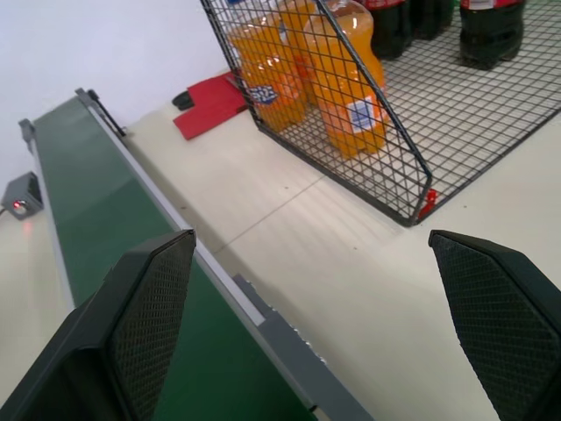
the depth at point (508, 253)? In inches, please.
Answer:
3.0 in
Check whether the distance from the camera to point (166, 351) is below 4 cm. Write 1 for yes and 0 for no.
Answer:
0
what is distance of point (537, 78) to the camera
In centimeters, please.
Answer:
33.7 cm
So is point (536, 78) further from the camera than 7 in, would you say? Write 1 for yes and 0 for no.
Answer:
1
